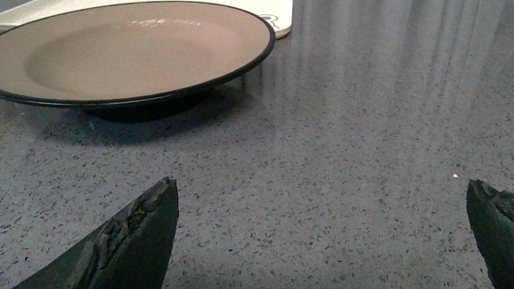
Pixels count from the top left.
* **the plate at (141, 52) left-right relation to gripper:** Left.
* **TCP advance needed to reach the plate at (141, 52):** 0.24 m.
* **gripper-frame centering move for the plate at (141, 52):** Left 0.15 m, down 0.05 m.
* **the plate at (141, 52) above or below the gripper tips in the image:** Above.
